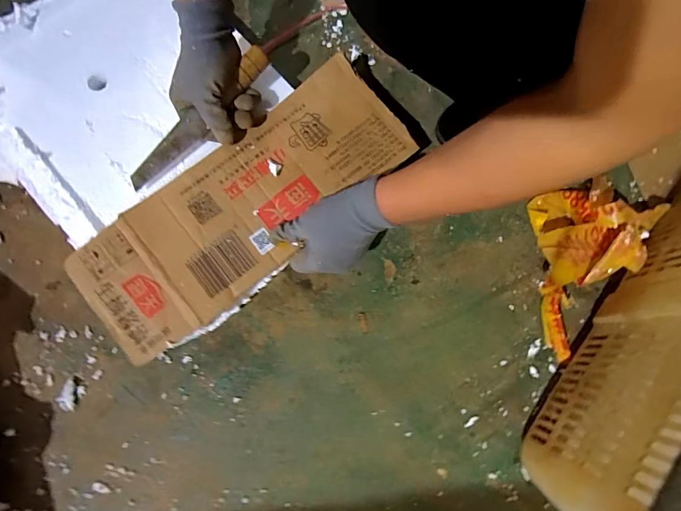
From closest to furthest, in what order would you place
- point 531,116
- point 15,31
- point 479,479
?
point 531,116 < point 479,479 < point 15,31

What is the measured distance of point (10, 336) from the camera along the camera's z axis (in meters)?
0.443

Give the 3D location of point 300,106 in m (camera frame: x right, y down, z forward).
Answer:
(-0.047, -0.176, 0.454)

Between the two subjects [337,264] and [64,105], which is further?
[64,105]

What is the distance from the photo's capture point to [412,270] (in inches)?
18.03

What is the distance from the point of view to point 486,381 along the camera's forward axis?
0.434 meters

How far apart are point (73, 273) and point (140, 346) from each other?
0.106 m

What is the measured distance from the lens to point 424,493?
414 mm

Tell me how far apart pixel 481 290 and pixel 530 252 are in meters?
0.076

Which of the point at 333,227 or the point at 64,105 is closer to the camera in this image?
the point at 333,227

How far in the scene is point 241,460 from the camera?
417mm

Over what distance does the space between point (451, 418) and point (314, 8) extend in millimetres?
541

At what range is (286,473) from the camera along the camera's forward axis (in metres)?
0.419

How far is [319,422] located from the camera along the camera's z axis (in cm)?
42.7

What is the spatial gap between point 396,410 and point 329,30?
48.3cm

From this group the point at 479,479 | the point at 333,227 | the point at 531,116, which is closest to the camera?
the point at 531,116

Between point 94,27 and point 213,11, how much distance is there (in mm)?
206

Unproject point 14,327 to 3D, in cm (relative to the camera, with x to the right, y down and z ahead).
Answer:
(-37.8, 8.3, 44.7)

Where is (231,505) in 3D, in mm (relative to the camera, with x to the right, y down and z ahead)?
(-115, 266, 410)

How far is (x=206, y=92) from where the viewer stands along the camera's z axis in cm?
39.2

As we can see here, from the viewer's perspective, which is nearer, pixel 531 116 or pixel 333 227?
pixel 531 116

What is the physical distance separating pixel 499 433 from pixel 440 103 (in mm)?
400

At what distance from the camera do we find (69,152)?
44.4 cm
